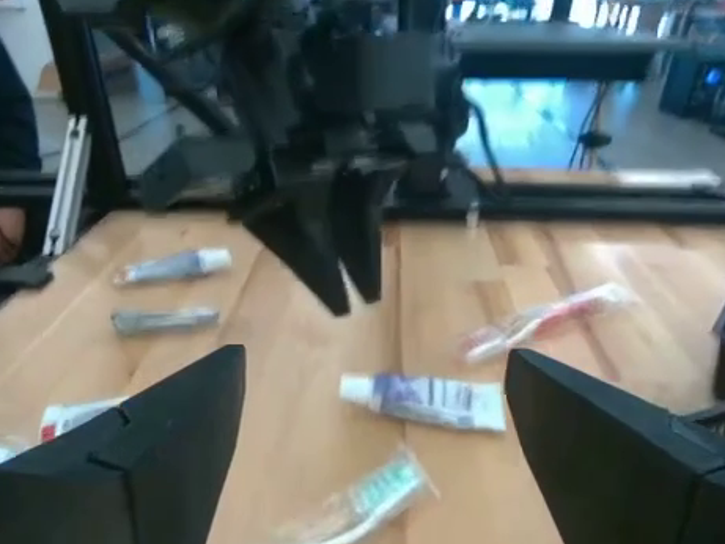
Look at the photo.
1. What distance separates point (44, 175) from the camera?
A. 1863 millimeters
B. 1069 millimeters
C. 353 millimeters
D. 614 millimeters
D.
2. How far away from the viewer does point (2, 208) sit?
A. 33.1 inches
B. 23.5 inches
B.
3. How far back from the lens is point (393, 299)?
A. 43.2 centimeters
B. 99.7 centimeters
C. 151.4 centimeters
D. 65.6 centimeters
A.
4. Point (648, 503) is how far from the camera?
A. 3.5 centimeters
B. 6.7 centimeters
B.
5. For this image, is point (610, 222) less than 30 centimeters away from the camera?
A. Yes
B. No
B.
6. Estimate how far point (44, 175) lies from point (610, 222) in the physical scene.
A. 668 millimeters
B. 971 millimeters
A.
